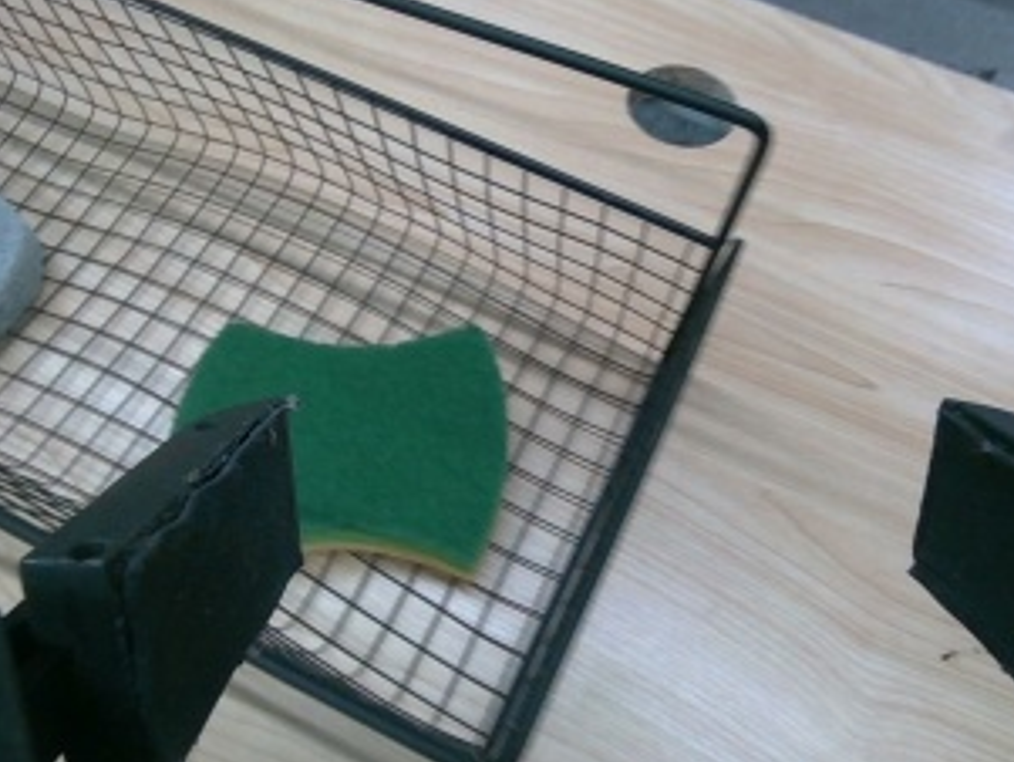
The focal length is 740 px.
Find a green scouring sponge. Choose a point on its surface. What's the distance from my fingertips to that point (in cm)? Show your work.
Where the fingertips would meet: pixel (599, 426), depth ≈ 11.2 cm
Green scouring sponge: pixel (372, 440), depth ≈ 21.6 cm
Ahead = object depth - fingertip depth = 21.6 - 11.2 = 10.4 cm
Right of the fingertips ≈ -5.9 cm
Down from the fingertips ≈ 1.0 cm
Straight-line distance = sqrt(ahead^2 + right^2 + down^2) = sqrt(10.4^2 + (-5.9)^2 + 1.0^2) = 12.0 cm
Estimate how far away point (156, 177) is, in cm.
28.9
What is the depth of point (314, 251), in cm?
27.8
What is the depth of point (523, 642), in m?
0.221
